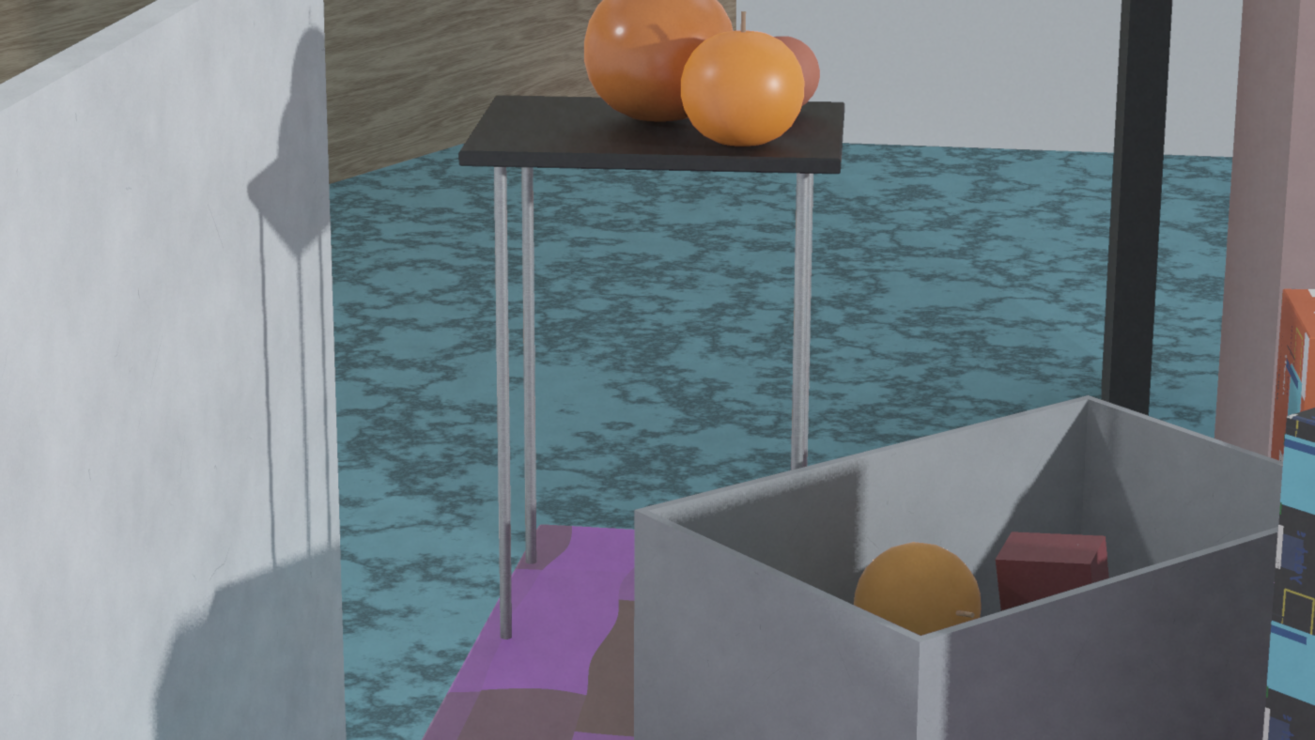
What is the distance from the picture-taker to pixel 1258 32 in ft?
9.372

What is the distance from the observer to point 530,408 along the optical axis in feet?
5.167

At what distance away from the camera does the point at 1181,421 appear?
416.9 centimetres

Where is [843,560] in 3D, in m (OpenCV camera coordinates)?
(0.093, 0.095, 1.422)

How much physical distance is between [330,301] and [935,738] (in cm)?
57.6

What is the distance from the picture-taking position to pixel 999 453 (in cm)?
147.2

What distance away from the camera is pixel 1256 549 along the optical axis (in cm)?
130.6

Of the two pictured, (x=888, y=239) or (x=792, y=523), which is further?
(x=888, y=239)

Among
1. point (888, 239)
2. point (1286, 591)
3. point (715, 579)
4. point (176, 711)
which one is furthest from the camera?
point (888, 239)

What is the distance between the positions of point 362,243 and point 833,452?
139.8 cm

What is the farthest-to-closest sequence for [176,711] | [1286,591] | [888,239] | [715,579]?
[888,239] > [176,711] > [715,579] > [1286,591]

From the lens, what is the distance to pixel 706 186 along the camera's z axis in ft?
18.267

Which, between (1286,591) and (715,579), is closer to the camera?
(1286,591)

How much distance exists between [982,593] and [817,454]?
2527 millimetres

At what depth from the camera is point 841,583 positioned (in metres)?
1.425

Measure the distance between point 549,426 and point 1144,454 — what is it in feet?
8.814

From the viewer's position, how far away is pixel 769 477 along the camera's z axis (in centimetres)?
138.2

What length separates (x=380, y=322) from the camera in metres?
4.647

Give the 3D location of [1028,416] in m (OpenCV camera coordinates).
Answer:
(0.193, 0.024, 1.479)

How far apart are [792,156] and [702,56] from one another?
6.6 cm

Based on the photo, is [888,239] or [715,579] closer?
[715,579]

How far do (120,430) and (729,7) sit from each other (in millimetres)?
5528

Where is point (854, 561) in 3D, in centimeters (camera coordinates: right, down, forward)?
(9.9, 9.6, 142.7)
